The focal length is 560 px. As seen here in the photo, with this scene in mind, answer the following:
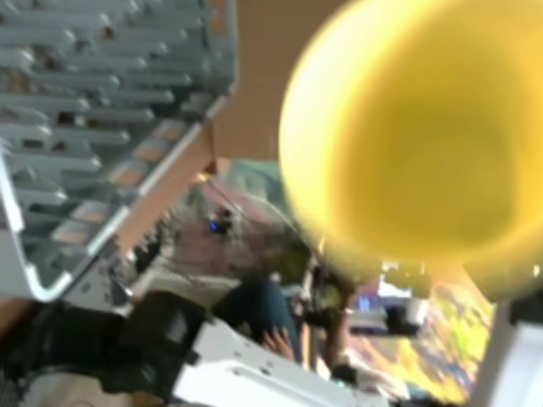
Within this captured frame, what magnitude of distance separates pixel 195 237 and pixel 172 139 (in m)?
2.181

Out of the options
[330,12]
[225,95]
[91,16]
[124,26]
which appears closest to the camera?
[91,16]

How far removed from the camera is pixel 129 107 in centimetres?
57.4

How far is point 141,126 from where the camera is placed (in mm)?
574

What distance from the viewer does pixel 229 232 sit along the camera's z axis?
8.706 ft

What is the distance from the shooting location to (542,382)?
38.1 centimetres

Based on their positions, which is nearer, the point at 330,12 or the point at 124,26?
the point at 124,26

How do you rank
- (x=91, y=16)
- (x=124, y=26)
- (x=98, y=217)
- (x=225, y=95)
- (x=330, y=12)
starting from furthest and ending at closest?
(x=330, y=12) → (x=225, y=95) → (x=124, y=26) → (x=98, y=217) → (x=91, y=16)

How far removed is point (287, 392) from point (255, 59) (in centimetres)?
61.6

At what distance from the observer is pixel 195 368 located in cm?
46.2

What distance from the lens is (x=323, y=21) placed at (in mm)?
877

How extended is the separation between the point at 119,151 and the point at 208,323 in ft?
0.597

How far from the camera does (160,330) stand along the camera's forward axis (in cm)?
47.5

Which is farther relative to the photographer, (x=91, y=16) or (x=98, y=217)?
(x=98, y=217)

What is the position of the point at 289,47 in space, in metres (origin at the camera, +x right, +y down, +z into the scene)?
(0.030, -0.257, 0.911)

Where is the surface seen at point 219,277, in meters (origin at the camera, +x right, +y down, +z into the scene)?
(-0.259, 0.365, 2.792)

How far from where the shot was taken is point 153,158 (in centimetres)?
54.3

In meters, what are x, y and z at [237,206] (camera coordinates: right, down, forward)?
(-0.152, 0.015, 2.562)

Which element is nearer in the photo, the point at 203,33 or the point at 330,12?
the point at 203,33

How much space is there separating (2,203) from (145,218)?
16.51 inches

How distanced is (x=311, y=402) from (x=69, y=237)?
240mm

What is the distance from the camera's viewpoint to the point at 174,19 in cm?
62.4

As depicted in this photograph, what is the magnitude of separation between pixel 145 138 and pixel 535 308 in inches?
15.16
